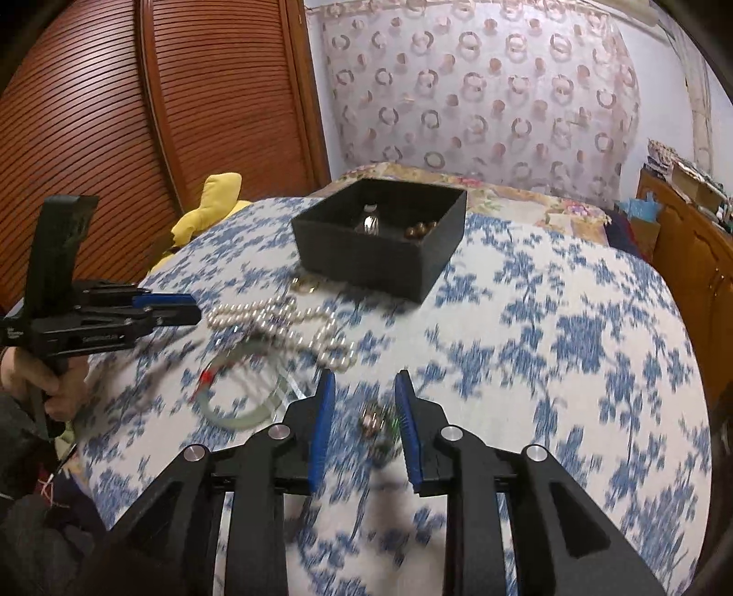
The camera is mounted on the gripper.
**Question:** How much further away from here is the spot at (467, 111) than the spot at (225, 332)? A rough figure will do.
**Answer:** 1269 mm

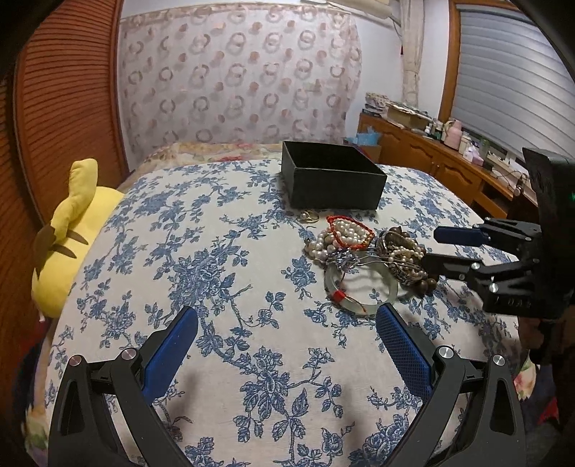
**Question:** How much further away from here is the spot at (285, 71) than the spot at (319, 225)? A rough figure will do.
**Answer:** 1325 mm

